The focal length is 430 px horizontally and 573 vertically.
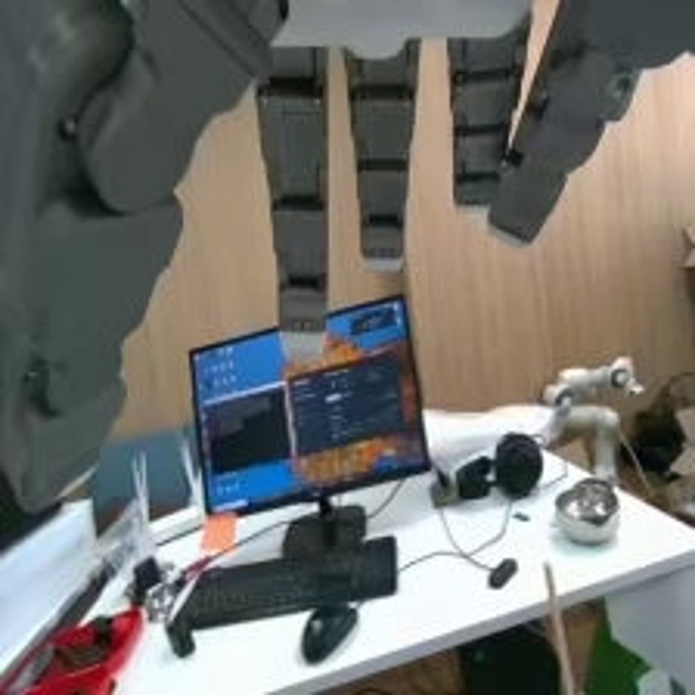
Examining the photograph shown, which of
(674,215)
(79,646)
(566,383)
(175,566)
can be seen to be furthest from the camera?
(674,215)

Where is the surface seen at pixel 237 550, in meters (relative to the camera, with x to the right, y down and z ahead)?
(-0.284, 0.382, 1.050)

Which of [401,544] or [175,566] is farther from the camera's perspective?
[175,566]

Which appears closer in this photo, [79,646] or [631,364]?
[79,646]

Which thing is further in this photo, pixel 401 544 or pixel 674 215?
pixel 674 215

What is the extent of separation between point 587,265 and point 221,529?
2.54 m

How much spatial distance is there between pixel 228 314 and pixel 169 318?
1.118ft

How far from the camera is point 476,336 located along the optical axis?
2561 millimetres

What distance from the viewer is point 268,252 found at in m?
2.57

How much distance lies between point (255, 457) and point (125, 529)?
1.087 feet

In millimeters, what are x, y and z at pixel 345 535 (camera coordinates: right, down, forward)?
(-14, 323, 961)

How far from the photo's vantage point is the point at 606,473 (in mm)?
2496

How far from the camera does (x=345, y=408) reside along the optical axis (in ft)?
3.29

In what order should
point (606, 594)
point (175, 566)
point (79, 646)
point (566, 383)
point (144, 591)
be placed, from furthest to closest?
point (566, 383), point (175, 566), point (144, 591), point (79, 646), point (606, 594)

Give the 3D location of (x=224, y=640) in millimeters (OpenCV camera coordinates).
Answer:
(-225, 393, 747)

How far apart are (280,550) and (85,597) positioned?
553mm

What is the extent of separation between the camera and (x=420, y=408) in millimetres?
989

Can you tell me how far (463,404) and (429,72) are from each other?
1.52 m

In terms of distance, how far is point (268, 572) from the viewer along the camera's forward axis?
0.89 meters

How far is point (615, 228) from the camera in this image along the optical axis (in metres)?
2.67

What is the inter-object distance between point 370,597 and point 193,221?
7.204 feet

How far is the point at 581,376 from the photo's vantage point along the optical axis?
7.987 feet

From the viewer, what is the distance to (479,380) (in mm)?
2566
